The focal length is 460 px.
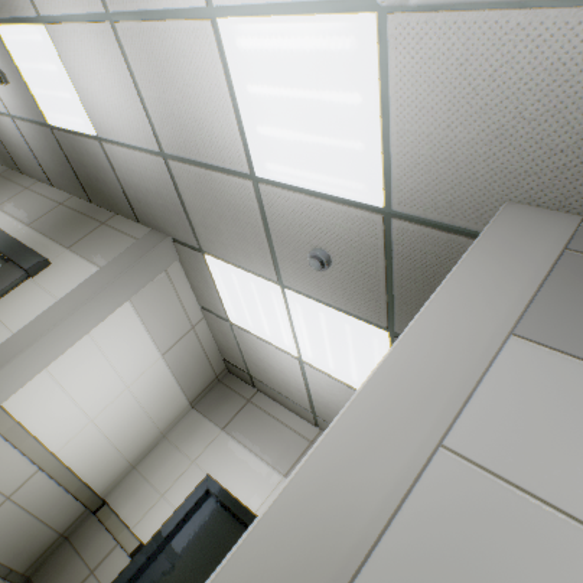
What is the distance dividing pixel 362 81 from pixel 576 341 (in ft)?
4.58

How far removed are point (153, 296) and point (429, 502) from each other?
3.91m

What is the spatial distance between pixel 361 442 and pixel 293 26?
1882mm

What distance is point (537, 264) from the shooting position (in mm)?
1825

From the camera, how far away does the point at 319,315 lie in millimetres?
3730

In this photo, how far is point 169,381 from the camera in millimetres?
5337

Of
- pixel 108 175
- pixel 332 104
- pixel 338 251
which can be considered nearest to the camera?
pixel 332 104

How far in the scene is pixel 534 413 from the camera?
1435 mm

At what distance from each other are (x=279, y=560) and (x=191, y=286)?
4093mm

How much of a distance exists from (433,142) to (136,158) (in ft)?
9.04

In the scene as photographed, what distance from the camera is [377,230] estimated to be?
2.72 m

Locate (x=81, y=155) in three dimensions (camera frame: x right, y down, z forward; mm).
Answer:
(-2222, -1430, 4689)

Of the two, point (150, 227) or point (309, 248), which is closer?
point (309, 248)

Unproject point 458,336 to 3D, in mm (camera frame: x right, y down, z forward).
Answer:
(560, 158, 1643)

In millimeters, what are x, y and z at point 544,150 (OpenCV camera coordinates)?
(959, -538, 1897)

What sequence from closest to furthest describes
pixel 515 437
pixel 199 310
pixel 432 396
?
pixel 515 437 < pixel 432 396 < pixel 199 310

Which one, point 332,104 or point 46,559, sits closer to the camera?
point 332,104

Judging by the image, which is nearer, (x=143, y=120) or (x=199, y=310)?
(x=143, y=120)

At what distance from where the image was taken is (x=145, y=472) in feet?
17.4

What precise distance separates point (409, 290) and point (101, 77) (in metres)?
2.81

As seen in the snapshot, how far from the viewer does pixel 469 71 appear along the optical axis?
187 cm

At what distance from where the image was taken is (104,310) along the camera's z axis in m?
4.25

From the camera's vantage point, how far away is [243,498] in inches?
193
